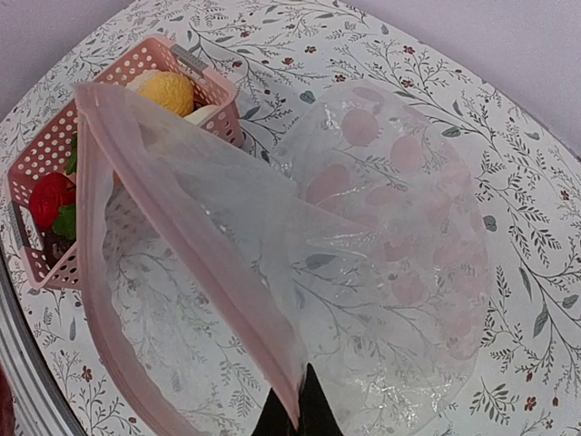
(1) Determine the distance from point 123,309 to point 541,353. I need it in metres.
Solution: In the real scene, point 123,309 and point 541,353 are separated by 0.462 metres, point to point.
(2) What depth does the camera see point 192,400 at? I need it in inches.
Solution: The distance between the lens and point 192,400 is 10.3 inches.
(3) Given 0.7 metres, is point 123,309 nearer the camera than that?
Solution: yes
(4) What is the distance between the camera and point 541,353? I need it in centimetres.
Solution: The z-distance from the camera to point 541,353 is 23.4 centimetres.
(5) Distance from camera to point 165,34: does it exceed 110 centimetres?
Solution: no
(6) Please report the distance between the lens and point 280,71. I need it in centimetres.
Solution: Relative to the camera, point 280,71 sits at a depth of 39.3 centimetres.
